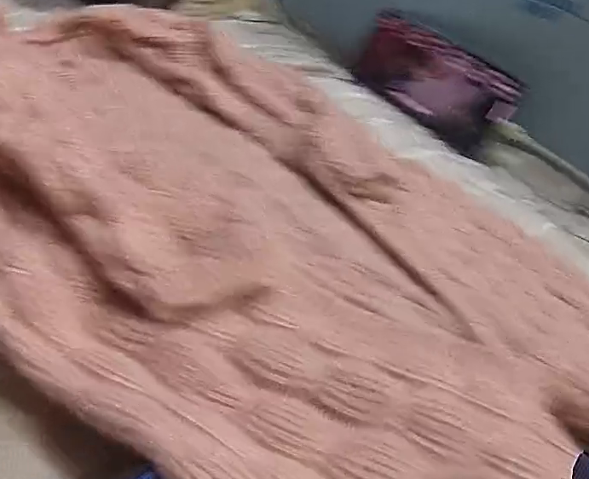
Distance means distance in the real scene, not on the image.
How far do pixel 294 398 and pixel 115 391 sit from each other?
0.050 meters

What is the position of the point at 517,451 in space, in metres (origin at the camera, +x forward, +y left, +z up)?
(0.166, -0.063, -0.060)

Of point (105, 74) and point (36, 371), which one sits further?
point (105, 74)

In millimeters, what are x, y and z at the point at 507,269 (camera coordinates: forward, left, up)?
(287, -99, -13)

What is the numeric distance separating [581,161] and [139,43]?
34.4 cm

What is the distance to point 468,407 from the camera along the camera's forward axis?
0.589 feet

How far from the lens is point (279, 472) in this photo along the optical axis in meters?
0.147

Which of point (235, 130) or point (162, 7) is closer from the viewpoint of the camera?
point (235, 130)

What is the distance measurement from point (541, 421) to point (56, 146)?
20.2 cm

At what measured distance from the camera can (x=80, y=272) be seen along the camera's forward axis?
190 millimetres

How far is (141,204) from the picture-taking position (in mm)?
226

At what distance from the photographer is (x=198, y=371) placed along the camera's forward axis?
173 mm

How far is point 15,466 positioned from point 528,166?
1.424ft

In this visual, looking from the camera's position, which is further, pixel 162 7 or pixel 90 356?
pixel 162 7

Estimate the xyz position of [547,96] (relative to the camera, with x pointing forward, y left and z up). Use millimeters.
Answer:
(477, -200, 119)

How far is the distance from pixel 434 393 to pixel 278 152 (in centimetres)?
17.9

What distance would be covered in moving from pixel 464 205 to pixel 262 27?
0.329m

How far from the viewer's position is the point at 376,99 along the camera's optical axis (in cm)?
49.4

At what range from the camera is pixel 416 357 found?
19.9 centimetres

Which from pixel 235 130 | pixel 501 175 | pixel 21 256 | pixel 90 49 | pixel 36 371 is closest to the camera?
pixel 36 371

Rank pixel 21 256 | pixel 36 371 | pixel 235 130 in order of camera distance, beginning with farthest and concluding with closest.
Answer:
pixel 235 130
pixel 21 256
pixel 36 371

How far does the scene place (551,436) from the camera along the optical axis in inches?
7.00

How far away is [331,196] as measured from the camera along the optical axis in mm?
303
